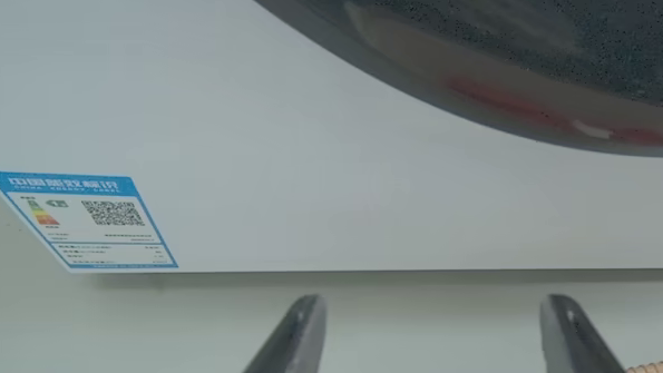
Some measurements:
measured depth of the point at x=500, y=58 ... 19.7 cm
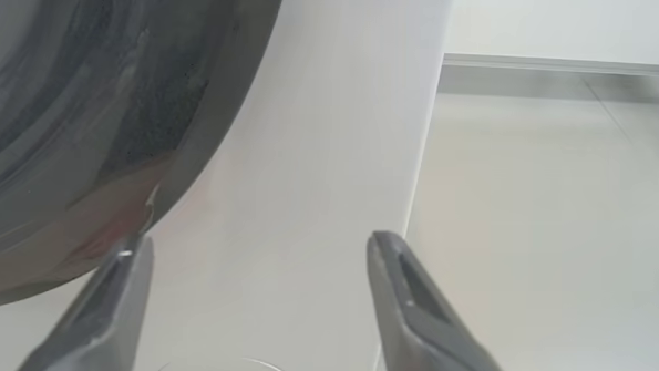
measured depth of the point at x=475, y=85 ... 107.0 cm
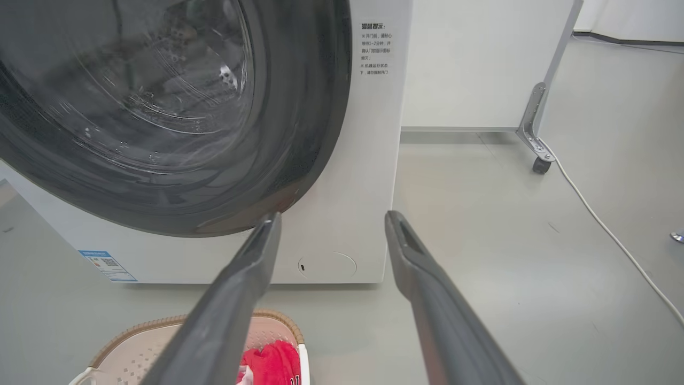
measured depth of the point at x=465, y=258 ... 63.4 cm
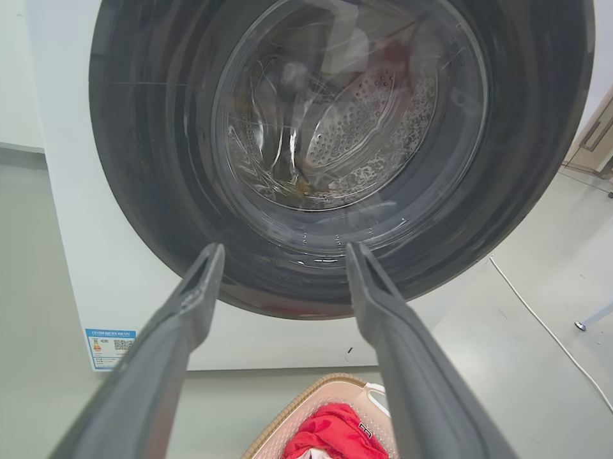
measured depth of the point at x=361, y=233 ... 43.9 cm
